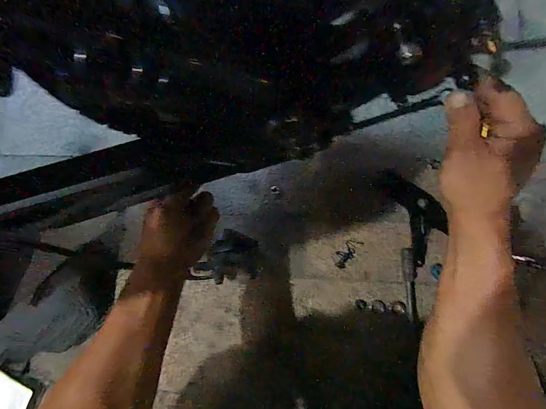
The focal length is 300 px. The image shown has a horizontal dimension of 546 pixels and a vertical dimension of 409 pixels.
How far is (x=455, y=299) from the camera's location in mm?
260

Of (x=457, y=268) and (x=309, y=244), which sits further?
(x=309, y=244)

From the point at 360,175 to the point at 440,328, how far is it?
267mm

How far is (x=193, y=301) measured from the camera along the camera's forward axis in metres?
0.497

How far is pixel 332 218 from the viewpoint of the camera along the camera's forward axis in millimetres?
493

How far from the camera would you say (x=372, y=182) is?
0.480 metres

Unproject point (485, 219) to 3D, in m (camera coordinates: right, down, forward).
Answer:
(0.172, 0.012, 0.239)

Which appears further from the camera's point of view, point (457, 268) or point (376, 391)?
point (376, 391)

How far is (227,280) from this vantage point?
497 mm

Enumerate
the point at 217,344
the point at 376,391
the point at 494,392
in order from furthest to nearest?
1. the point at 217,344
2. the point at 376,391
3. the point at 494,392

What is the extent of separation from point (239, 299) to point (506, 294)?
1.213ft

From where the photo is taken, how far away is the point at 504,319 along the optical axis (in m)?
0.242

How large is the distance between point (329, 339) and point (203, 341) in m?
0.209

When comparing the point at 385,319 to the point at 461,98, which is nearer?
the point at 461,98

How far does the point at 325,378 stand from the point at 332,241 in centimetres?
21.4

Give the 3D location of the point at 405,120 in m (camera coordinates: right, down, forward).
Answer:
(0.198, -0.126, 0.441)

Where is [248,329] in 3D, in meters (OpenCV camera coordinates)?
(-0.041, 0.211, 0.497)

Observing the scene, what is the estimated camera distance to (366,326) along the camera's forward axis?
0.469 meters

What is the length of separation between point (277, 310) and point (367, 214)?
8.61 inches

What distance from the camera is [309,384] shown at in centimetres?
46.6

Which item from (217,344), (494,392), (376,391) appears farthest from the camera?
(217,344)

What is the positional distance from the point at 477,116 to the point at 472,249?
11.0 centimetres

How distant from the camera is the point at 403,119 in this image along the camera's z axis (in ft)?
1.453
